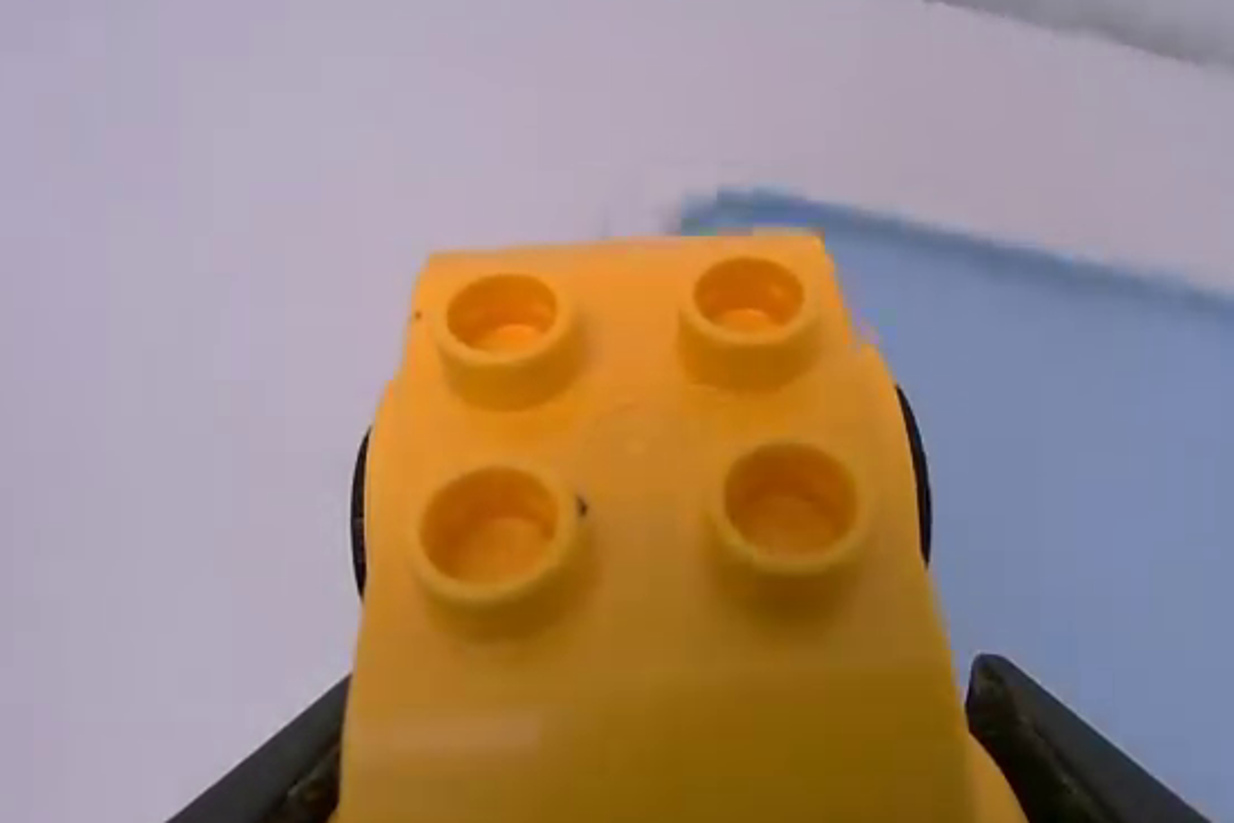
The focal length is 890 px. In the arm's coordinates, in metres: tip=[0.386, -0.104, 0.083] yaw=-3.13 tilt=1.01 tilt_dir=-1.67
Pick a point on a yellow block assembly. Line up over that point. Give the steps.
Yellow block assembly: pixel (652, 684)
Where the gripper would land: (690, 713)
Error right in the picture ≈ -0.009 m
Error up in the picture ≈ -0.007 m, after correcting for the viewing angle (in raw pixels, the point is above the landing spot)
Picture right, in the arm's axes = (cos(yaw), sin(yaw)) = (cos(-3.13), sin(-3.13)) = (-1.000, -0.012)
Picture up, in the arm's axes = (-sin(yaw), cos(yaw)) = (0.012, -1.000)
Move = error right * picture right + error up * picture up = -0.009 * (-1.000, -0.012) + (-0.007) * (0.012, -1.000) = (0.009, 0.007) m
New position = tip + move = (0.386, -0.104) + (0.009, 0.007) = (0.395, -0.097) m
Length of the move = sqrt(0.009^2 + 0.007^2) = 0.011 m
Lined up to begin with (within 0.02 m)? 0.011 < 0.02, so yes
